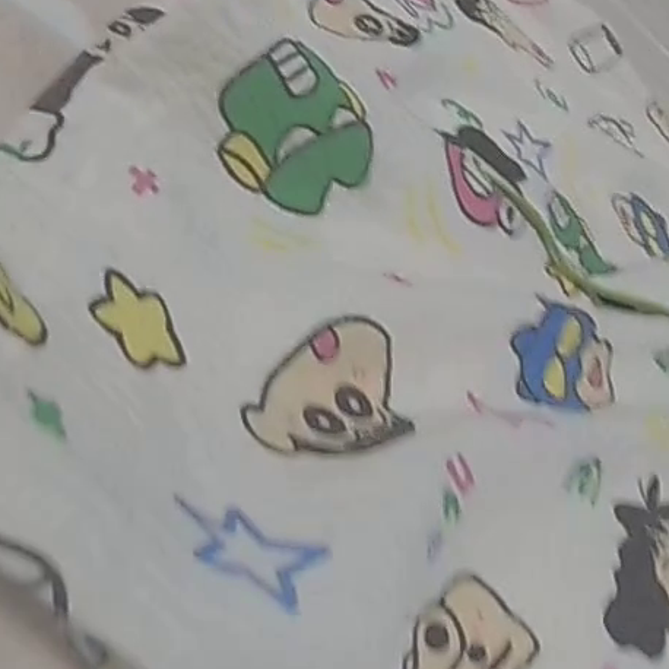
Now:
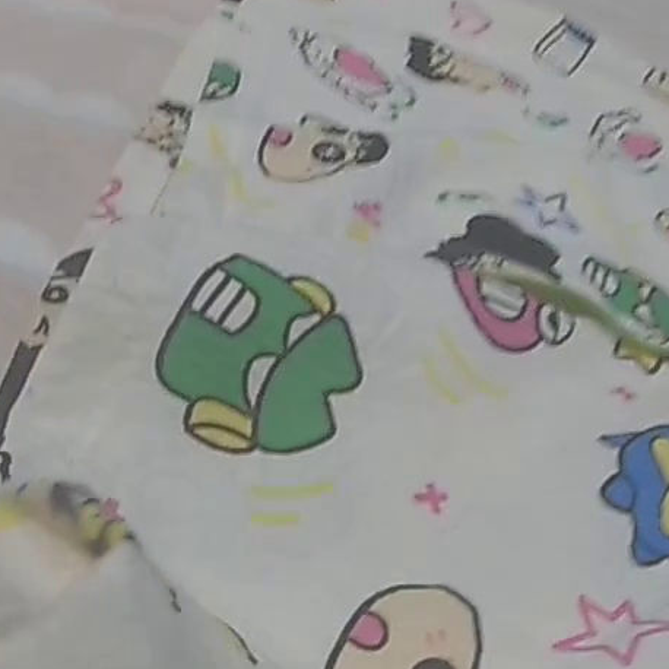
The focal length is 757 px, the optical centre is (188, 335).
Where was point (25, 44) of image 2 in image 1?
out of view
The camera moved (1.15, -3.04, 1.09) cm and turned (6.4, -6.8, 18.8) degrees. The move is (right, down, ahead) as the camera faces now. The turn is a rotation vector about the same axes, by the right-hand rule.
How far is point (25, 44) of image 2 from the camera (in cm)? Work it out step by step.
Same point in image 1: out of view, so can't triangulate
Depth ≈ 27.7 cm
